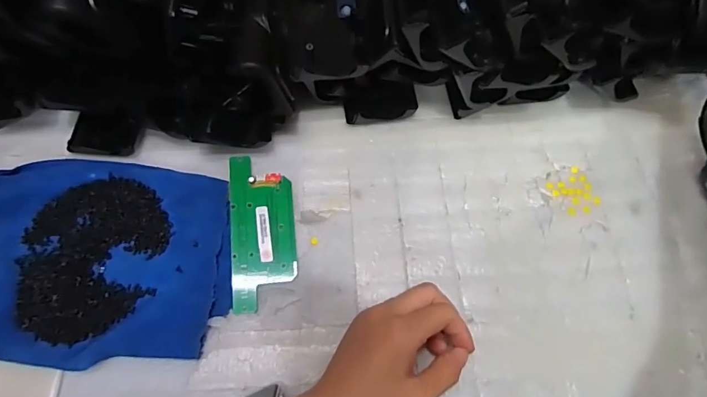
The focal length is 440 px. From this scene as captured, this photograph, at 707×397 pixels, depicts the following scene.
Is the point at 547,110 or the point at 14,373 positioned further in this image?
the point at 547,110

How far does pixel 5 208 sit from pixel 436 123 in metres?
0.39

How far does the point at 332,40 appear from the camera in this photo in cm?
38.5

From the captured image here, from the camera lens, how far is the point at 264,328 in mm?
348

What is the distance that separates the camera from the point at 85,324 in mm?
343

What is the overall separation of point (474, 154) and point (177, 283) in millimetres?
286

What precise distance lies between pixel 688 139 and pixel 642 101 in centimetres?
5.5

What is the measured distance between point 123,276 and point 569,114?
0.44 m

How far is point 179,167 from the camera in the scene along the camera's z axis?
406 mm

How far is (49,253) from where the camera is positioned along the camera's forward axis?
14.59 inches

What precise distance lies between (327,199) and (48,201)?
242 millimetres

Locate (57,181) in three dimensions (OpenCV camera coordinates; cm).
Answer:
(-26.1, -1.5, 39.0)

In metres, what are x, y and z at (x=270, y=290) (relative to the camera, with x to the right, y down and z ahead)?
(-0.068, 0.076, 0.364)

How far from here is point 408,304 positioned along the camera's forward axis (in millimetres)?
317

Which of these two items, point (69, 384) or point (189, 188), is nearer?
point (69, 384)

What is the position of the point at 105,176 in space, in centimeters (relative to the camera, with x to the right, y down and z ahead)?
(-22.2, -2.0, 39.8)

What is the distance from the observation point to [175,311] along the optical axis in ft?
1.15

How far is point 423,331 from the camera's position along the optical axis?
29.7cm

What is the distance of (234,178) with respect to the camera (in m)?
0.40

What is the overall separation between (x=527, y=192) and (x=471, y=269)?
3.64 inches

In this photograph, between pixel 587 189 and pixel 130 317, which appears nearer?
pixel 130 317
